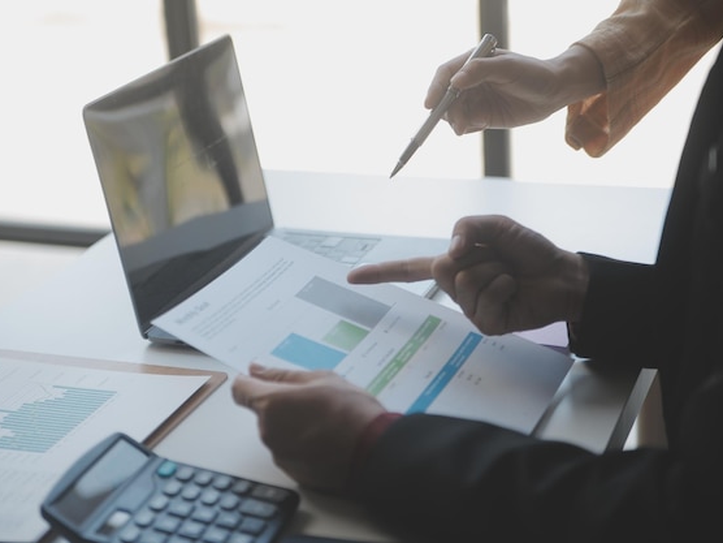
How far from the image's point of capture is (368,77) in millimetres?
3239

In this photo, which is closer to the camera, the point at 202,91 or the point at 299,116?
the point at 202,91

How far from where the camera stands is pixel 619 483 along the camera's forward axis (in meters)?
0.86

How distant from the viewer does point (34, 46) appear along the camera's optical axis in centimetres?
368

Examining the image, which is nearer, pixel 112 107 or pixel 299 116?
pixel 112 107

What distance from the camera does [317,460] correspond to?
3.04ft

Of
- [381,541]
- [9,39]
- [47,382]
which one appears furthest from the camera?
[9,39]

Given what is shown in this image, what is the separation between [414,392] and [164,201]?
42cm

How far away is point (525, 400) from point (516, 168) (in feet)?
6.95

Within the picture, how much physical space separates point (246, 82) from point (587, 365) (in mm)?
2396

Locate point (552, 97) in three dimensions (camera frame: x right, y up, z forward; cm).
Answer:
(25, 23, 144)

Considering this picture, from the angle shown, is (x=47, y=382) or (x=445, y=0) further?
(x=445, y=0)

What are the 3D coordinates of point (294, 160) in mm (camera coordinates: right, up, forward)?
(-208, 343, 3402)

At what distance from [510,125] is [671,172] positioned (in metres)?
1.66

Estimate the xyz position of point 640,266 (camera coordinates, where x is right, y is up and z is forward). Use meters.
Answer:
(0.29, 0.01, 1.16)

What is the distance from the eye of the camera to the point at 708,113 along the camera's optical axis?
98cm

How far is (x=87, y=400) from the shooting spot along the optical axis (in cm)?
113

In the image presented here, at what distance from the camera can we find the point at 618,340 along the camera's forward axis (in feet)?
3.80

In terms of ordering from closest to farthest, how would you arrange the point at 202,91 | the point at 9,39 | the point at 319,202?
the point at 202,91, the point at 319,202, the point at 9,39

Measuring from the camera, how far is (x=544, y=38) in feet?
9.81

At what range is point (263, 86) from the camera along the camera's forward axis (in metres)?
3.36

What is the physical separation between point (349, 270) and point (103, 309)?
349 mm

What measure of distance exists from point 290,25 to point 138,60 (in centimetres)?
56
